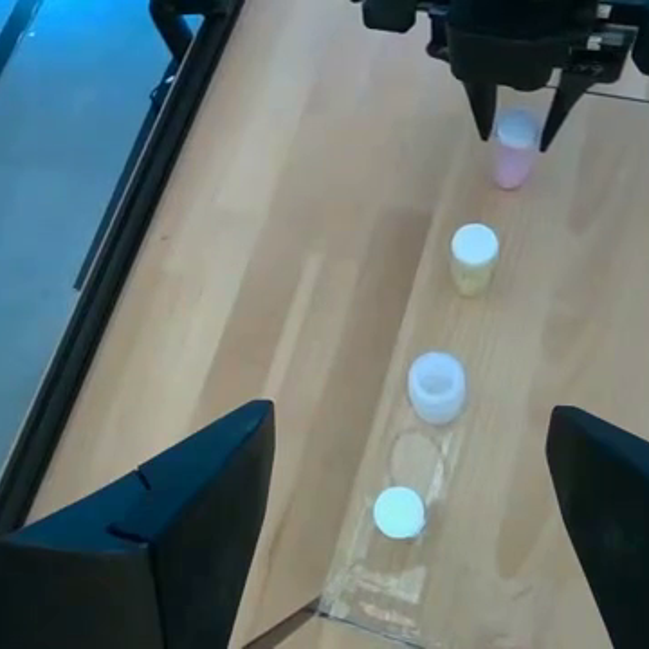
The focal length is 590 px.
> If the frame stays fixed, which way must the picture move to put the pink bottle at (518, 127) in the centre, left or right?
left
> If I want to set a napkin beside the white cap at (397, 512) on the side away from the pink bottle at (518, 127), which side of the white cap at (397, 512) is that in the image, left or right?
left
> Ranking the objects by how close they appear to the image's bottom edge, closest first, does the white cap at (397, 512) rank above the pink bottle at (518, 127)?
yes
